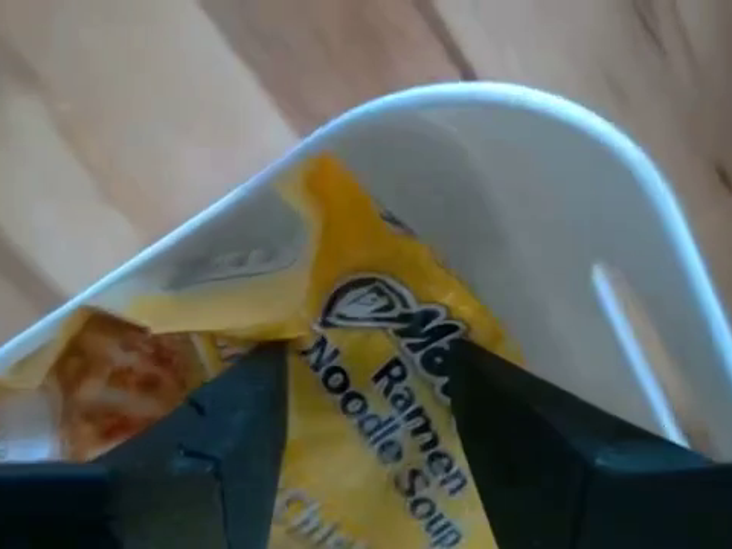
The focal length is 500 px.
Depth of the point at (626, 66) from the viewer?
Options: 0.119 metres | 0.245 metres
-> 0.119 metres
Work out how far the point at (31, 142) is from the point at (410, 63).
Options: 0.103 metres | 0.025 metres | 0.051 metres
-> 0.103 metres
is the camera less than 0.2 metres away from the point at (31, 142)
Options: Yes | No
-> Yes
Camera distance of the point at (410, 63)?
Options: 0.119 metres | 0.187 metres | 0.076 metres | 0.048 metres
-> 0.119 metres
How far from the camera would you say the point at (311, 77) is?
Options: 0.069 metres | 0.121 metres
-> 0.121 metres
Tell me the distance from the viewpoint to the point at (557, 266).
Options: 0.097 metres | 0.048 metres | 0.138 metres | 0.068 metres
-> 0.138 metres
